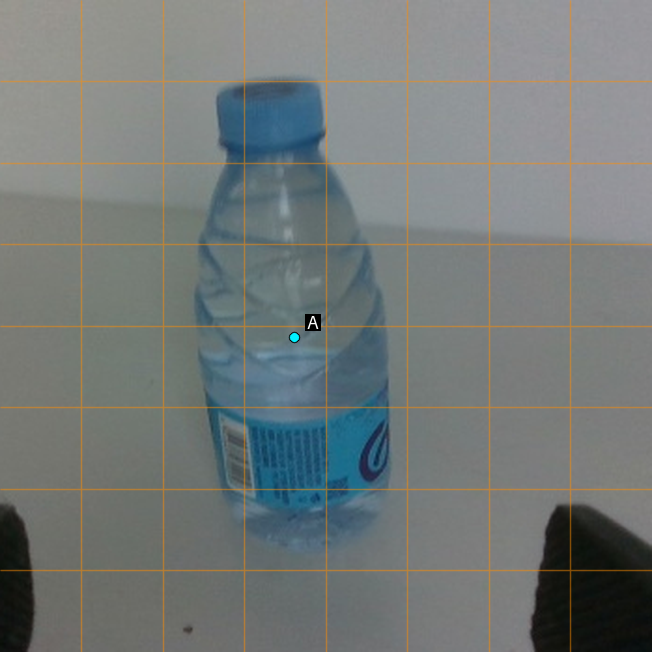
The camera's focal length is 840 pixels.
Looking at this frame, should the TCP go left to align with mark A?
No.
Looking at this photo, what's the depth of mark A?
Approximately 26.5 cm.
